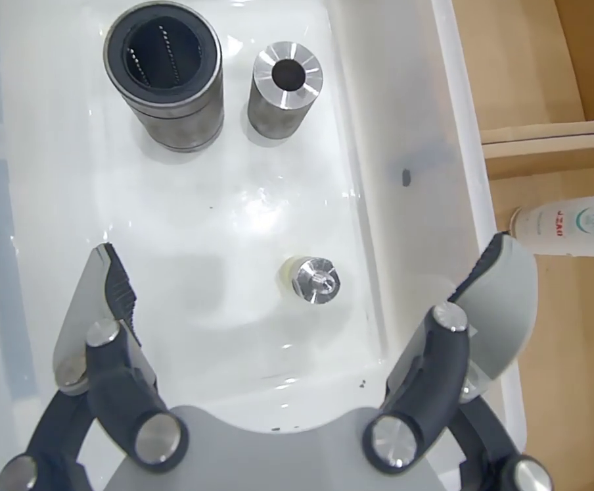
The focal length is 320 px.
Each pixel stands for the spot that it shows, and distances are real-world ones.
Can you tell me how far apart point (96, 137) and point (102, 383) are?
17.4 cm

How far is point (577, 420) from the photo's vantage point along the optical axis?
26.2 cm

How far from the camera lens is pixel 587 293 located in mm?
263

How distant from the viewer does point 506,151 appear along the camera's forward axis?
0.551ft

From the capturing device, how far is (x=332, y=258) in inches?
8.70

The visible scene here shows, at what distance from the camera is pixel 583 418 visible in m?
0.264

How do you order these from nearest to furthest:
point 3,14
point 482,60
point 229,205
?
point 3,14 < point 229,205 < point 482,60

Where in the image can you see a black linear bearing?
(163, 87)

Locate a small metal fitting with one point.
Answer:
(315, 280)

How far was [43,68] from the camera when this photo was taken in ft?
0.580

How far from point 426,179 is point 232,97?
0.451 feet

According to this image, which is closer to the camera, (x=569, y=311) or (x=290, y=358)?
(x=290, y=358)

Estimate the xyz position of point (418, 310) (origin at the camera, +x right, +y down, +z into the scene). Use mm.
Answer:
(70, 38, 188)

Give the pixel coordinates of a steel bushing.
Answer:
(284, 92)

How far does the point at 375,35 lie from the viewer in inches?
6.84

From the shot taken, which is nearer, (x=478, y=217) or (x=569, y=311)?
(x=478, y=217)

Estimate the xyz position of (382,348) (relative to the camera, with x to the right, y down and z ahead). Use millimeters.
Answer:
(59, 73, 227)

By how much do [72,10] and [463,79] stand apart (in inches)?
9.41

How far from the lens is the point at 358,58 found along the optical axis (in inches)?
7.87

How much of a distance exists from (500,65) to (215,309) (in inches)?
11.59
